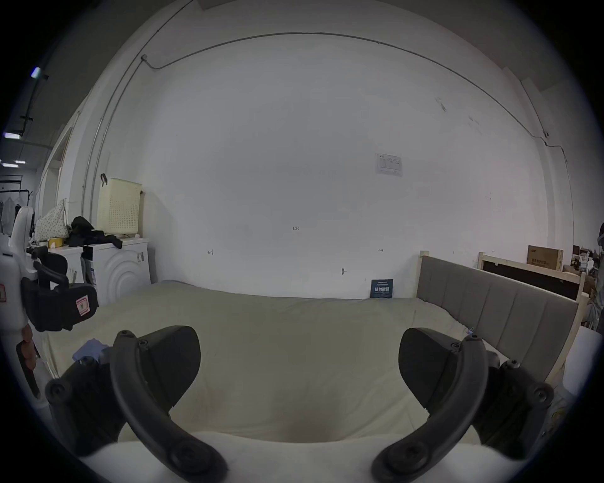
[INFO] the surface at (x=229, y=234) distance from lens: 4 feet
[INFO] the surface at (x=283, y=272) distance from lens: 4 feet
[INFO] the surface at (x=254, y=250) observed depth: 4 feet
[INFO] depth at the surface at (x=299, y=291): 4 feet
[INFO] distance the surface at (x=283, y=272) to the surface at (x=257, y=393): 3 feet
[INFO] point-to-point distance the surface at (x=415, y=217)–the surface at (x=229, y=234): 4 feet
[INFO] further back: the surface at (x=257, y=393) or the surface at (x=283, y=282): The surface at (x=283, y=282)
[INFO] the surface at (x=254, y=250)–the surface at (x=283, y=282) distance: 1 foot
